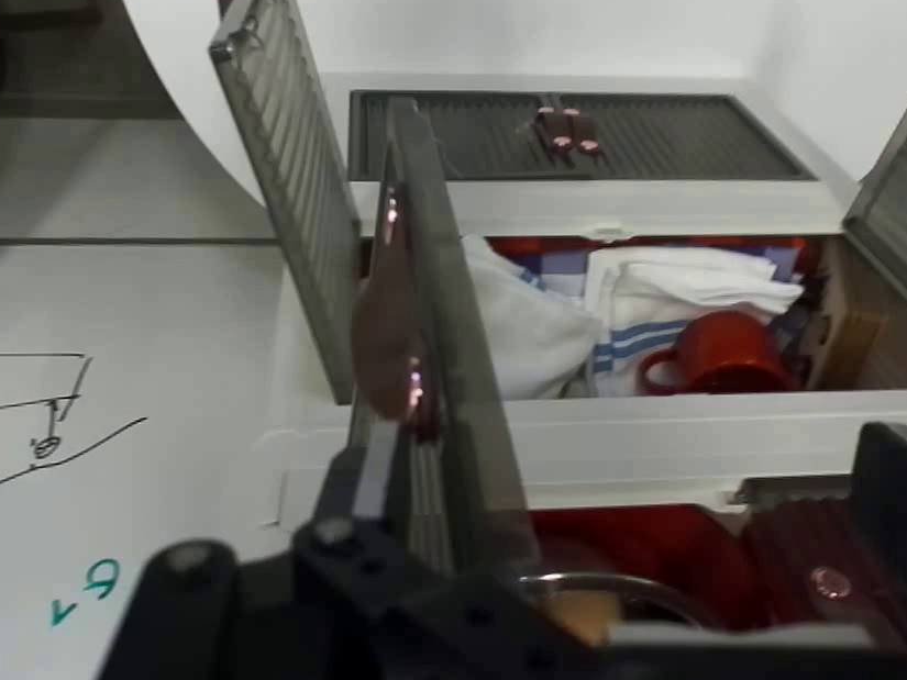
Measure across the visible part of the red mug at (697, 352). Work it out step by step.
Actual span ≈ 9.4 cm
Edge pixels: (651, 354), (778, 351)
Apparent span = √((778 − 651)² + (354 − 351)²) = 127 px
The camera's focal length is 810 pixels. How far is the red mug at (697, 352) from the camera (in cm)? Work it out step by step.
Depth = focal length × actual span ÷ apparent span = 810 × 9.4 ÷ 127 = 60.0 cm
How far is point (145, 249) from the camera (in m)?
1.081
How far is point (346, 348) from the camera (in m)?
0.405
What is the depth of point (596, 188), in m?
0.636
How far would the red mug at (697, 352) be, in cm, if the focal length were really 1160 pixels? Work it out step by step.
Depth = focal length × actual span ÷ apparent span = 1160 × 9.4 ÷ 127 = 85.9 cm
